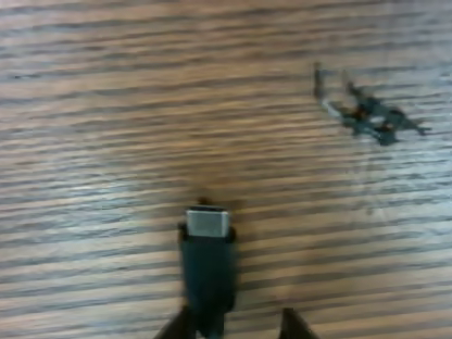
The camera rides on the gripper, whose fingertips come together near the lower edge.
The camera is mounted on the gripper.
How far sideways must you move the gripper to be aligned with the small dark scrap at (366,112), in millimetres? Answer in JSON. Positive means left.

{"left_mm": -24}

